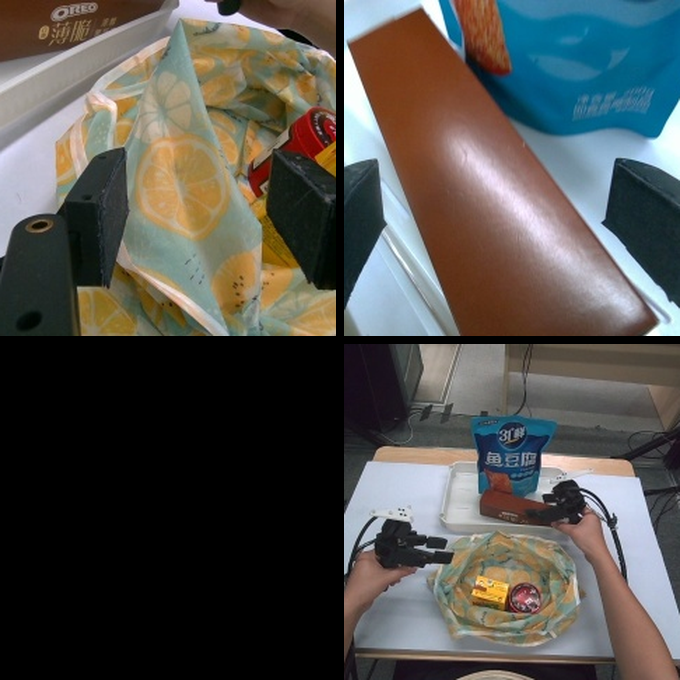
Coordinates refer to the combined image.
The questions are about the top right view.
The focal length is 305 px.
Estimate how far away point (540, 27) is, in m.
0.123
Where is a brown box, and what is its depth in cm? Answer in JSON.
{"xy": [497, 203], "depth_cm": 10.4}
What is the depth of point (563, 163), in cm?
16.7
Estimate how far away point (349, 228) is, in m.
0.075
